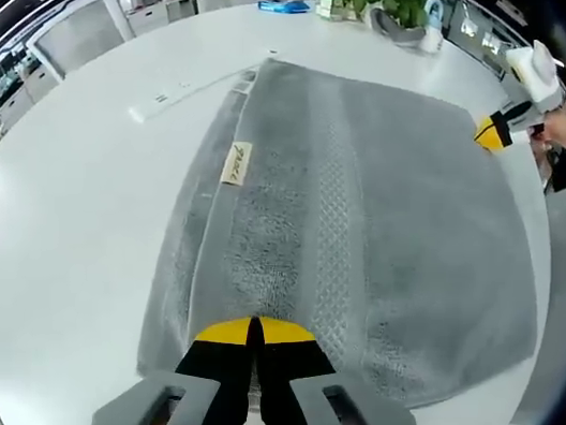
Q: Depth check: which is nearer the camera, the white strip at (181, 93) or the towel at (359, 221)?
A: The towel.
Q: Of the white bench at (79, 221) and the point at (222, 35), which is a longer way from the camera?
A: The point at (222, 35).
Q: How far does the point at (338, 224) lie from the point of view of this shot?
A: 5.7in.
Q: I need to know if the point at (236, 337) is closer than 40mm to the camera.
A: No.
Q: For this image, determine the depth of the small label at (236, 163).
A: 6.7in.
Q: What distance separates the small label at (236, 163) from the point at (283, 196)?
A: 1.8in.
